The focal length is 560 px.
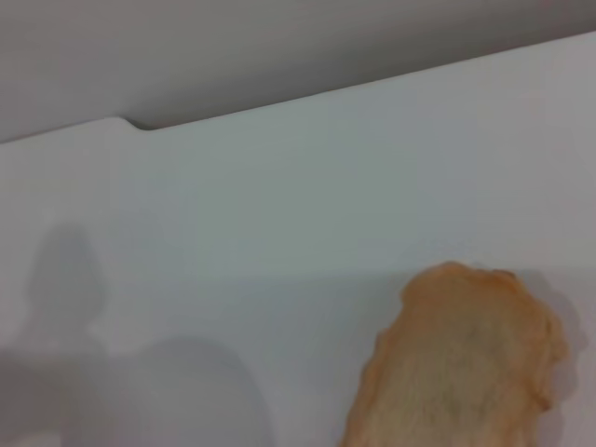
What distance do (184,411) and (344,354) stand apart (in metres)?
0.095

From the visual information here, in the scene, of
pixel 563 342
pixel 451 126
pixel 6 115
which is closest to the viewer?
pixel 563 342

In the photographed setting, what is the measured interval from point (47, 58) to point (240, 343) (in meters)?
0.256

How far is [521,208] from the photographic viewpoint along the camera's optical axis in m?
0.255

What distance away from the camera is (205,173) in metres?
0.379

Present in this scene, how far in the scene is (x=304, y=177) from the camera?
1.087 ft

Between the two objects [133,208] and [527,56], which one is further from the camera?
[133,208]

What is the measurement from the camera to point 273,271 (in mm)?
311

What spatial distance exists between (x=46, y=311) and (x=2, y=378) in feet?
0.171

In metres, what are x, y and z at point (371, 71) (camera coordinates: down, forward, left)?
(-0.099, 0.364, -0.043)

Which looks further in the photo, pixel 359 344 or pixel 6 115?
pixel 6 115

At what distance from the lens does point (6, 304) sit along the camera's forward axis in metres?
0.426

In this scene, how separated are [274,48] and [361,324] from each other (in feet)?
0.616

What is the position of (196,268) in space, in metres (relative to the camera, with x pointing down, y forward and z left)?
(0.027, 0.342, 0.066)

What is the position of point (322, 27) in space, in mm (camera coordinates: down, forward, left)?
(-117, 336, -11)

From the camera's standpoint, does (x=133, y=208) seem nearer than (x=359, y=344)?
No

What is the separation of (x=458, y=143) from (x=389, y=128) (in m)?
0.043

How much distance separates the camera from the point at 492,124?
0.283 m

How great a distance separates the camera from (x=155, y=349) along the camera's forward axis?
0.329 m

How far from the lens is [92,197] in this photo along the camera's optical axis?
43.2cm

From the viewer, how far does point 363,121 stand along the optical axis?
328mm

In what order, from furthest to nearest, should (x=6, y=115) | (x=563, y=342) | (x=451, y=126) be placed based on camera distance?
(x=6, y=115)
(x=451, y=126)
(x=563, y=342)

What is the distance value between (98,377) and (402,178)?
0.707 ft
